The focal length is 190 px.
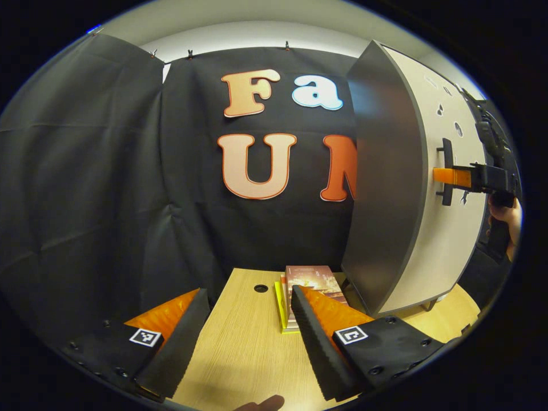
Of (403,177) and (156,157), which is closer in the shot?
(403,177)

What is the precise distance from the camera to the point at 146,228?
25.73 inches

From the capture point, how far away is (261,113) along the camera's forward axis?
74.7 centimetres

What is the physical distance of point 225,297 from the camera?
63.2cm

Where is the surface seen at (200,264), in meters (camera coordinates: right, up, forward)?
(-0.381, -0.353, 0.877)

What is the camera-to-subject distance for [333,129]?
0.760 m

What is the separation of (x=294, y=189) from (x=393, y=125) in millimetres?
526

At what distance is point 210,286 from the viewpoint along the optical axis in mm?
909

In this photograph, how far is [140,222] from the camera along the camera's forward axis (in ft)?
2.046

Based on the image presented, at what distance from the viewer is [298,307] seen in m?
0.121

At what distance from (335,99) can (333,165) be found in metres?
0.399

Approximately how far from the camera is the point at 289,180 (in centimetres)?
80.2

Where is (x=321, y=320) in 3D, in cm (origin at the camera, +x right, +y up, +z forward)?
(3.2, -8.0, 9.1)

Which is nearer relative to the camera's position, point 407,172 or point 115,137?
point 407,172

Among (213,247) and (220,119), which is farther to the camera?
(213,247)

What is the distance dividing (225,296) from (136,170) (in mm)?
699

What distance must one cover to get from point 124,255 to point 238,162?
2.217ft
